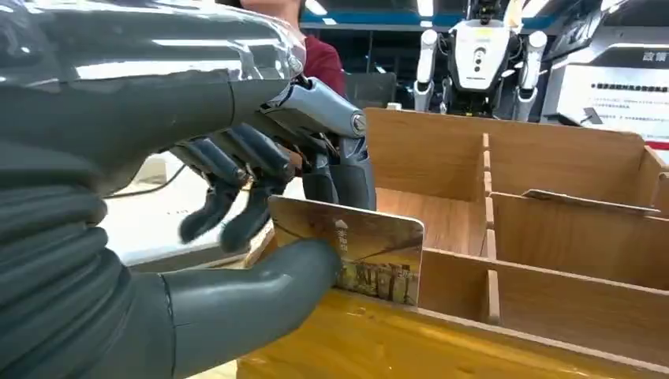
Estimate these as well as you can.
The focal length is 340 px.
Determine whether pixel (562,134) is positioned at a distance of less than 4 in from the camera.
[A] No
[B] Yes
A
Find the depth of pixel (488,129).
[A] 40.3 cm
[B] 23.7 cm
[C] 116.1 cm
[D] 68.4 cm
B
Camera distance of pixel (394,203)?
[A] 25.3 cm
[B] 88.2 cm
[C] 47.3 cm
A
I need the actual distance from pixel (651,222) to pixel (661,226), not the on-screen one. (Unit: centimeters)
0.4 cm
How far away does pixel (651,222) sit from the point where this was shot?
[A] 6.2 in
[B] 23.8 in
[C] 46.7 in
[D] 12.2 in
A
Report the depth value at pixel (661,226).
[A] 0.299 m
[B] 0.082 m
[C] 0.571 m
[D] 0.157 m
D
